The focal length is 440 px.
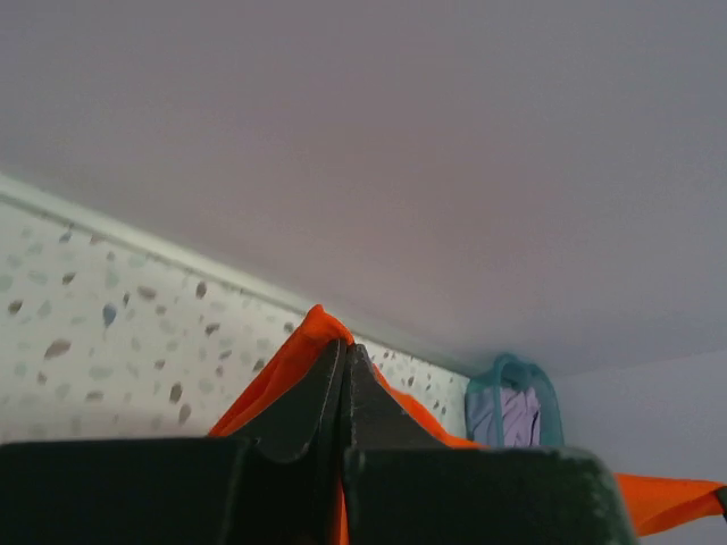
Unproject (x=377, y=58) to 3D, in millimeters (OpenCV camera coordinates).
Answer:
(4, -142, 287)

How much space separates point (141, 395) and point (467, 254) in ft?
1.223

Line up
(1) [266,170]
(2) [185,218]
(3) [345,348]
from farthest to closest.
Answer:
(2) [185,218]
(1) [266,170]
(3) [345,348]

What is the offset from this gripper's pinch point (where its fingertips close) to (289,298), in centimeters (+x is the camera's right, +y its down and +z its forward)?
(-10.3, 0.5, 45.3)

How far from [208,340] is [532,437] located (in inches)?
27.17

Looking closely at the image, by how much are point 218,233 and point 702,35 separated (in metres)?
0.438

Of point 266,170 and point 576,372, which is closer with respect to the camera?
point 266,170

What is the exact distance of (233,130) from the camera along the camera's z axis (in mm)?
349

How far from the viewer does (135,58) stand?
0.295 metres

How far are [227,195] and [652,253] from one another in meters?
0.457

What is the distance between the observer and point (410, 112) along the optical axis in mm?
326

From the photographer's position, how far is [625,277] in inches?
21.21

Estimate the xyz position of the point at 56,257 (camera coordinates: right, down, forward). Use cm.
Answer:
(-29.9, -1.8, 41.7)

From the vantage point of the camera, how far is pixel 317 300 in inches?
24.90

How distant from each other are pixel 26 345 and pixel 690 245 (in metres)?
0.652

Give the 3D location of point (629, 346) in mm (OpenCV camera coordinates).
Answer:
(450, 123, 762)

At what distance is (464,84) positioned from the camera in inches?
11.89

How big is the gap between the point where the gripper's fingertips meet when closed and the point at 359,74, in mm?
220

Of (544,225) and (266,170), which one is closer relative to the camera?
(266,170)

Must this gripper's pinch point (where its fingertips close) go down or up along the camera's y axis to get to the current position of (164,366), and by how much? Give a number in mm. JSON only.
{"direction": "down", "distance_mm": 69}

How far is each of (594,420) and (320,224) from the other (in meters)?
0.734

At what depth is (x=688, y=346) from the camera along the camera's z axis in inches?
29.45

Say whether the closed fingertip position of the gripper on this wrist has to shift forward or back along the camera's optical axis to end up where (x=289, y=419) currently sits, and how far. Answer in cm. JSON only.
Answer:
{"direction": "back", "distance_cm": 6.6}

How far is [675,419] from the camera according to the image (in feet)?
2.572

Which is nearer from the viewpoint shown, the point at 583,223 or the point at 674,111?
the point at 674,111

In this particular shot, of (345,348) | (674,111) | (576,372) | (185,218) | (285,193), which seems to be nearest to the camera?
(345,348)

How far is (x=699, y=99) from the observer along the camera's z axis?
302 millimetres
